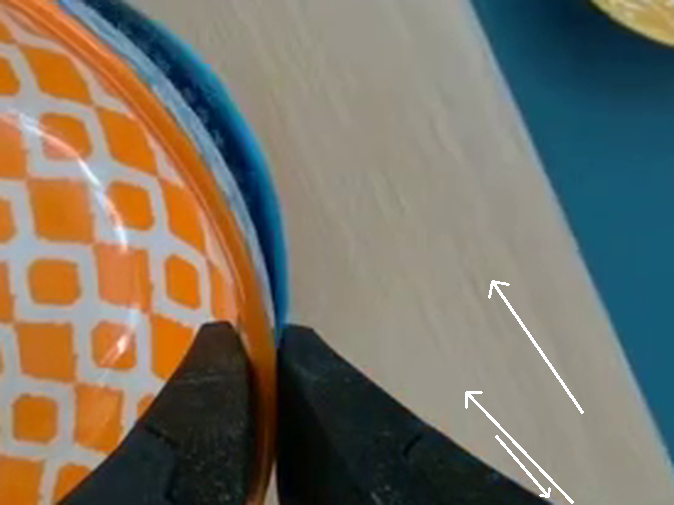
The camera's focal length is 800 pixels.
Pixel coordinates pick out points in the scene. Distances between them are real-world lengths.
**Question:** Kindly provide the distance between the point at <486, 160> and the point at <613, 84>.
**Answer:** approximately 16.3 centimetres

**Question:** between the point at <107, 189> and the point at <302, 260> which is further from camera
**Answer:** the point at <302, 260>

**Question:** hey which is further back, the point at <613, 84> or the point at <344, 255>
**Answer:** the point at <613, 84>

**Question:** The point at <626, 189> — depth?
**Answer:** approximately 34.9 centimetres

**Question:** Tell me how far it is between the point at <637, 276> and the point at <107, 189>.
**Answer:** approximately 27.3 centimetres

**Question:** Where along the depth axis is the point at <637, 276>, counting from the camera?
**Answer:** approximately 35.3 centimetres

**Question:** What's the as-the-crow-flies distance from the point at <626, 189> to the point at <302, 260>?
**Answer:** approximately 18.7 centimetres

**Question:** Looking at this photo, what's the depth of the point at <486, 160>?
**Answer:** approximately 20.7 centimetres

